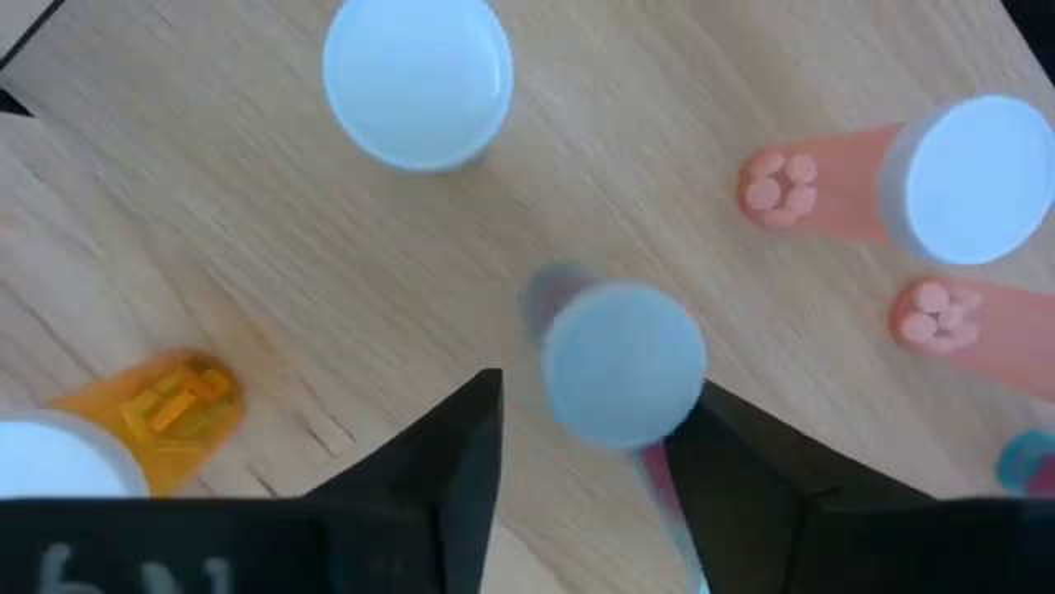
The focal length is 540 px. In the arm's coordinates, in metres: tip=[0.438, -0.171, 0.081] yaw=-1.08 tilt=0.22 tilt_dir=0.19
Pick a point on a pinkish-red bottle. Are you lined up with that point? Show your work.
Pinkish-red bottle: at (623, 363)
Going straight down, the gripper lands at: (584, 390)
Offset right in the image ≈ 0.002 m
Offset up in the image ≈ 0.012 m
Image right, in the arm's axes = (cos(yaw), sin(yaw)) = (cos(-1.08), sin(-1.08)) = (0.471, -0.882)
Image up, in the arm's axes = (-sin(yaw), cos(yaw)) = (0.882, 0.471)
Move = offset right × image right + offset up × image up = 0.002 × (0.471, -0.882) + 0.012 × (0.882, 0.471) = (0.012, 0.004) m
Goal = tip + move = (0.438, -0.171) + (0.012, 0.004) = (0.450, -0.167) m
Distance to move = √(0.012² + 0.004²) = 0.013 m
Lined up (within 0.02 m)? 0.013 < 0.02, so yes
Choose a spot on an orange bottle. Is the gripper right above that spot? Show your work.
Orange bottle: at (149, 405)
Going straight down, the gripper lands at: (584, 390)
Offset right in the image ≈ -0.119 m
Offset up in the image ≈ -0.019 m
Image right, in the arm's axes = (cos(yaw), sin(yaw)) = (cos(-1.08), sin(-1.08)) = (0.471, -0.882)
Image up, in the arm's axes = (-sin(yaw), cos(yaw)) = (0.882, 0.471)
Move = offset right × image right + offset up × image up = -0.119 × (0.471, -0.882) + (-0.019) × (0.882, 0.471) = (-0.073, 0.096) m
Goal = tip + move = (0.438, -0.171) + (-0.073, 0.096) = (0.365, -0.075) m
Distance to move = √((-0.073)² + 0.096²) = 0.121 m
Lined up (within 0.02 m)? 0.121 ≥ 0.02, so no
